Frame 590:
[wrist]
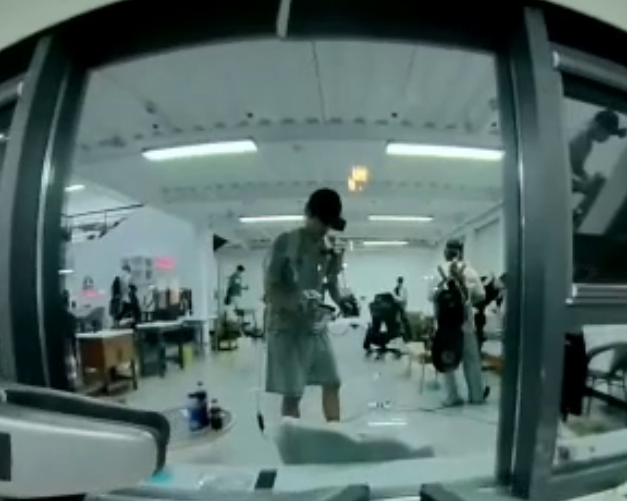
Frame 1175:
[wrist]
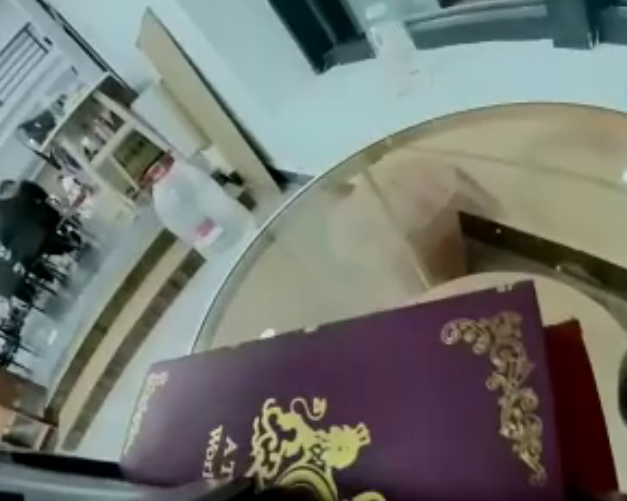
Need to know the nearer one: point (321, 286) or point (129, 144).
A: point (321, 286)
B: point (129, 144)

A: point (321, 286)

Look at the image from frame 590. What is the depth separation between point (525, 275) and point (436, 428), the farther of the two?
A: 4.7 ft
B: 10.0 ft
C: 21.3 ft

A: 4.7 ft

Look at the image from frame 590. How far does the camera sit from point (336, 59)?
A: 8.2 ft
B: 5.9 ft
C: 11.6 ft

A: 8.2 ft

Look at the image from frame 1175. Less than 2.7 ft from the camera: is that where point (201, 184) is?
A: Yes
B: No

B: No

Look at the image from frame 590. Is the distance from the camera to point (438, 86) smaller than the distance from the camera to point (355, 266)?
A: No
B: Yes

B: Yes

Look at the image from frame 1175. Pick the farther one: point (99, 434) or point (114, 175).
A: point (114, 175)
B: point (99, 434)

A: point (114, 175)

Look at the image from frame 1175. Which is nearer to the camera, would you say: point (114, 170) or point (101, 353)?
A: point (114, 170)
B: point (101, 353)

B: point (101, 353)

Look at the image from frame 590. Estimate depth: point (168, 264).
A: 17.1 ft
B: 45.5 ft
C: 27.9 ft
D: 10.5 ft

A: 17.1 ft

